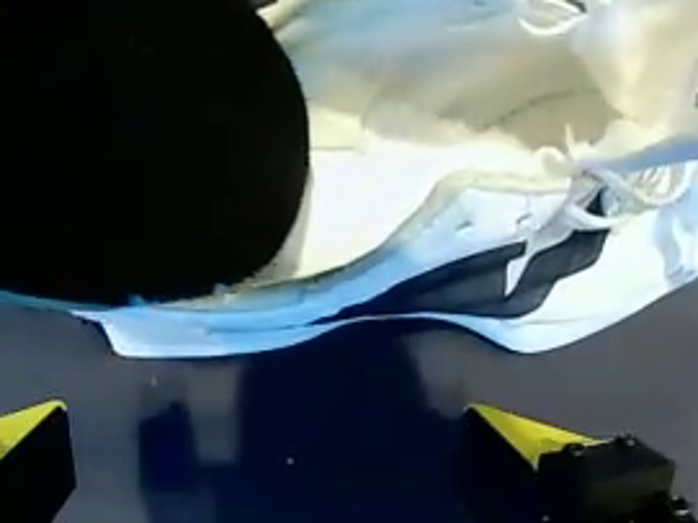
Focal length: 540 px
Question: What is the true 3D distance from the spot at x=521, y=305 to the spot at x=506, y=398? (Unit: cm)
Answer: 5.8 cm

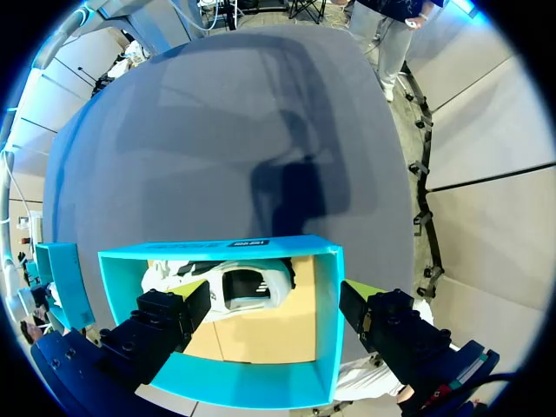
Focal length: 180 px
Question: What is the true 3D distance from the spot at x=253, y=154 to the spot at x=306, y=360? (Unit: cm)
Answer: 45.8 cm

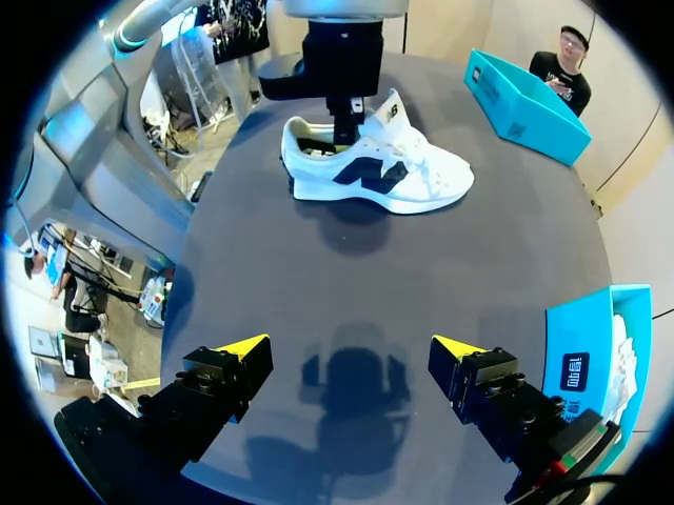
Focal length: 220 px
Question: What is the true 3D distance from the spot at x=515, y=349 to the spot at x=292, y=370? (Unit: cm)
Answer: 31.8 cm

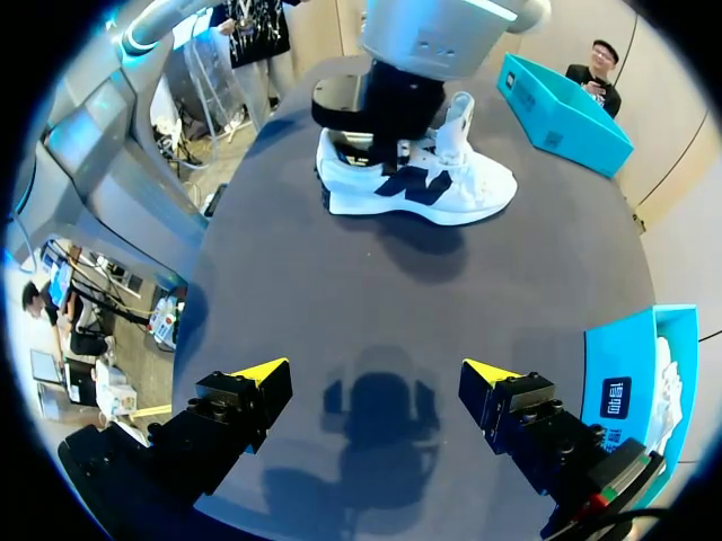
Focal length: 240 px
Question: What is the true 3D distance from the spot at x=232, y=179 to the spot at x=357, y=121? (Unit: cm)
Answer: 34.4 cm

